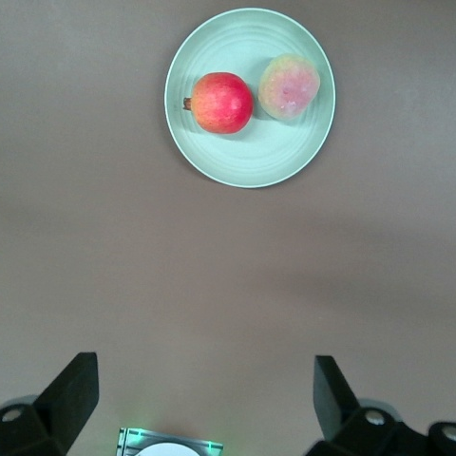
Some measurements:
[request] what correction lines the end effector up with the fruit seen at (221,104)? horizontal and vertical
A: right: 0 cm, down: 17 cm
B: right: 0 cm, up: 17 cm
[reply] B
[request] State the distance between the gripper fingertips and the green plate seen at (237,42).
A: 134 cm
B: 44 cm
C: 77 cm
[reply] B
[request] Measured only along the gripper's pointing direction, how far away from the fingertips is the fruit seen at (221,104)?
A: 29 cm
B: 13 cm
[reply] A
